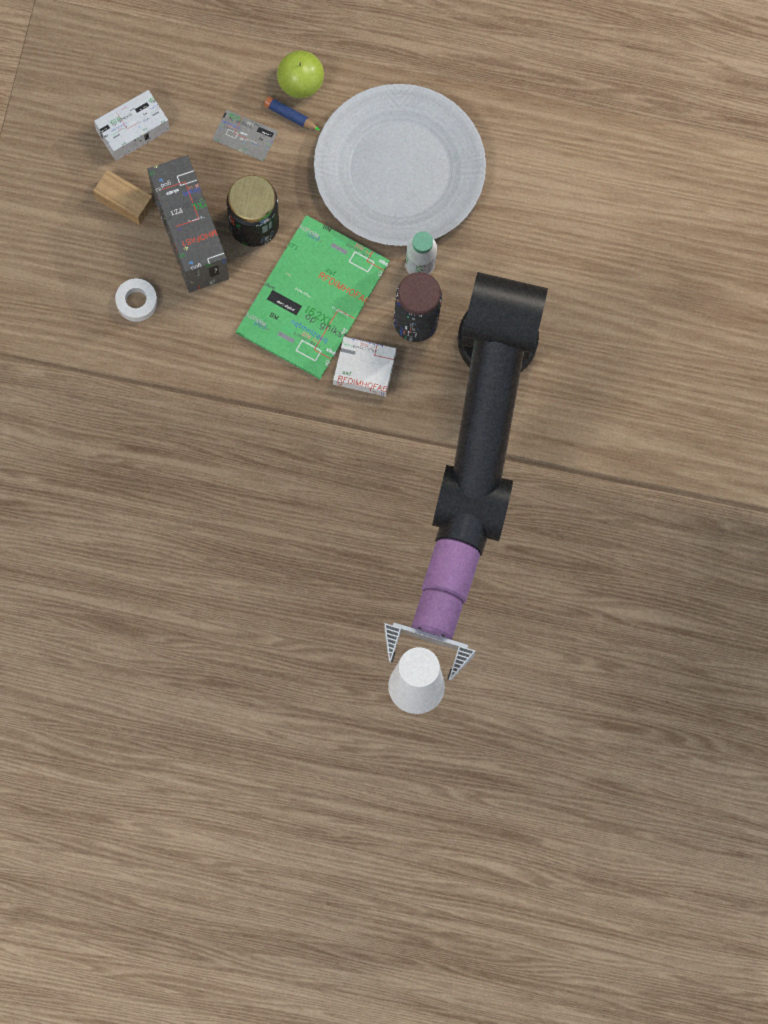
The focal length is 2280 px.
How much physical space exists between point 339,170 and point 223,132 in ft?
0.614

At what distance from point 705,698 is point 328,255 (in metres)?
1.121

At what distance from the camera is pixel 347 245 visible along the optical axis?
341.9cm

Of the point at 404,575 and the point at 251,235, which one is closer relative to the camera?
the point at 251,235

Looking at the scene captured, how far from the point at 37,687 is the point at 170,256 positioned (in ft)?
3.035

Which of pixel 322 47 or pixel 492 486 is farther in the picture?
pixel 322 47

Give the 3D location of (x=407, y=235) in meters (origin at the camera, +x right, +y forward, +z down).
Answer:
(0.035, 3.416, -0.414)

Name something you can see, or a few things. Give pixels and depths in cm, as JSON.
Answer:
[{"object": "card", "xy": [245, 135], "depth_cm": 346.3}]

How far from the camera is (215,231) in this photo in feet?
10.909

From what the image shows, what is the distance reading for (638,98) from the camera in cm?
424.1

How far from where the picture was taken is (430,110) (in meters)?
3.466

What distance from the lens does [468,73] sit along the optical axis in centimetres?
424.3

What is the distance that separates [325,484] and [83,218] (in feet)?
2.698

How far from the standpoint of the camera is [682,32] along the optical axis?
427.2 cm

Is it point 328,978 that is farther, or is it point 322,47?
point 322,47

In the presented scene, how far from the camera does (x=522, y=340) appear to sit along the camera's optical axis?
3075 millimetres

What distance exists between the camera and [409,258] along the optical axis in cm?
336.1

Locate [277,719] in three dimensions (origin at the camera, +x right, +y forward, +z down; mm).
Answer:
(-185, 3966, 361)
